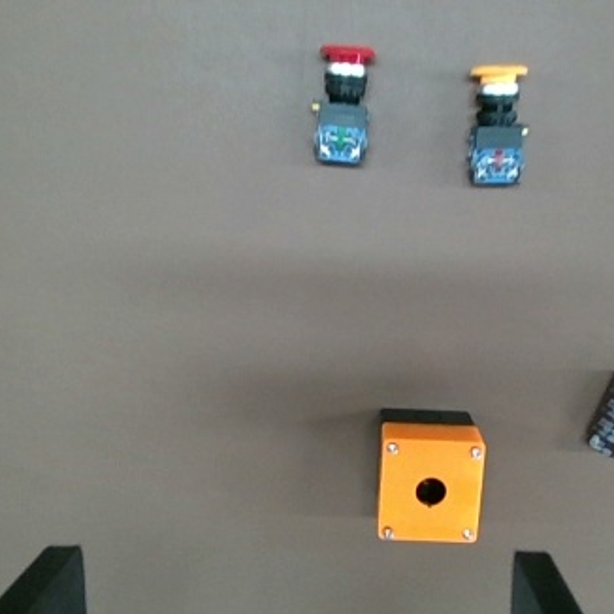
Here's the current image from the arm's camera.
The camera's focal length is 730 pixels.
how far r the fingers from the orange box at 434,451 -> about 359 mm
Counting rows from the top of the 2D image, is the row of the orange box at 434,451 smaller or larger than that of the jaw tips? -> smaller
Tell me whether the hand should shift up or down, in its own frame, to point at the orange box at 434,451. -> down
